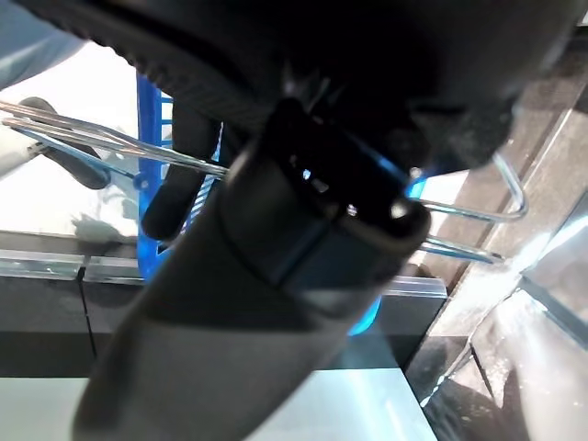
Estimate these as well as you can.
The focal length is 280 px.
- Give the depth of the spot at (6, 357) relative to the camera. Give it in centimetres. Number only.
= 53.8
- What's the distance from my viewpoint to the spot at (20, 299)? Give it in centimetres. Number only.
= 48.1
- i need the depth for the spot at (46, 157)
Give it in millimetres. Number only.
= 485
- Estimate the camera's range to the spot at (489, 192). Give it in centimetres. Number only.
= 58.1
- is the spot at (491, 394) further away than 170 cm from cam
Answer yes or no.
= No
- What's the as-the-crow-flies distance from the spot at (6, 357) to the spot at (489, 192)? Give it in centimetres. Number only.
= 105.1
